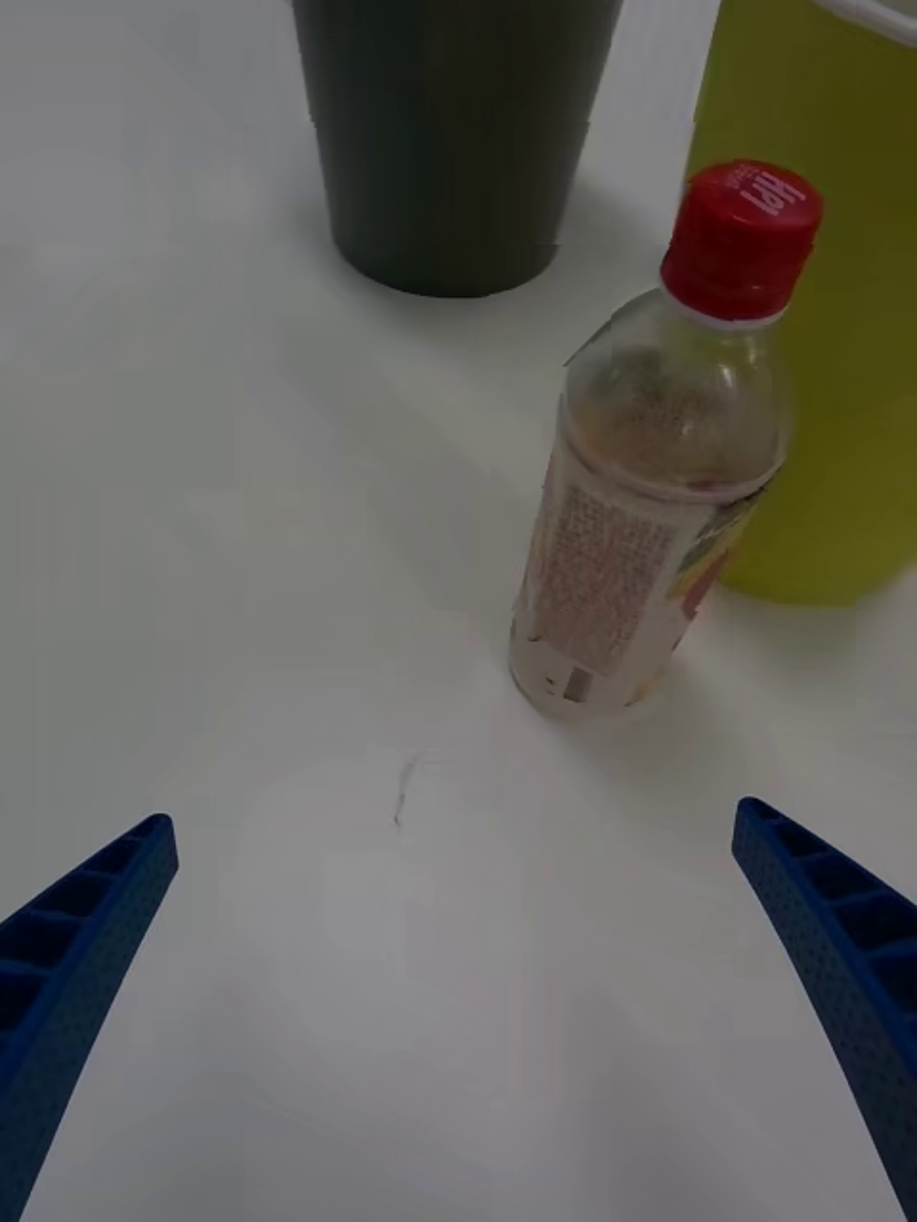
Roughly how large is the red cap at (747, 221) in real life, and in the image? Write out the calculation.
Actual size ≈ 3.6 cm
Opposite edges: (718, 318), (765, 163)
Apparent size = √((765 - 718)² + (318 - 163)²) = 162 px
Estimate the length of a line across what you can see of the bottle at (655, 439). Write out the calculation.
Actual size ≈ 6.2 cm
Opposite edges: (558, 418), (779, 466)
Apparent size = √((779 - 558)² + (466 - 418)²) = 226 px
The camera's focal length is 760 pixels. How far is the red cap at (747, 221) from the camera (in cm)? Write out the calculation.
Depth = focal length × actual size / apparent size = 760 × 3.6 / 162 = 16.9 cm
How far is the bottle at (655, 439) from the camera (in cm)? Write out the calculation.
Depth = focal length × actual size / apparent size = 760 × 6.2 / 226 = 20.8 cm
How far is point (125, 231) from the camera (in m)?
0.504
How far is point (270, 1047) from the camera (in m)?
0.241
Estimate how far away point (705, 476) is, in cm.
19.9
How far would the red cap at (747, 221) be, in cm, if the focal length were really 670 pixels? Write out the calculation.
Depth = focal length × actual size / apparent size = 670 × 3.6 / 162 = 14.9 cm
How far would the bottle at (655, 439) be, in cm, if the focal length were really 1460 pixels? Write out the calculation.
Depth = focal length × actual size / apparent size = 1460 × 6.2 / 226 = 40.1 cm
